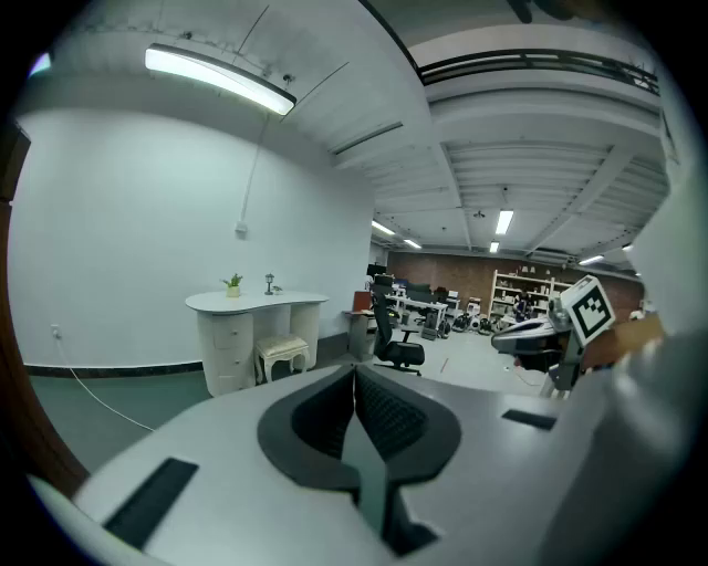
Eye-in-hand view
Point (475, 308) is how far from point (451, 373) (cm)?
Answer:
Looks like 460.5 centimetres.
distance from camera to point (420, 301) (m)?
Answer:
About 4.642 metres.
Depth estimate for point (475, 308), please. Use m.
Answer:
About 5.813 metres.
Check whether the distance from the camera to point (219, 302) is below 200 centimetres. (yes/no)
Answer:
Yes.
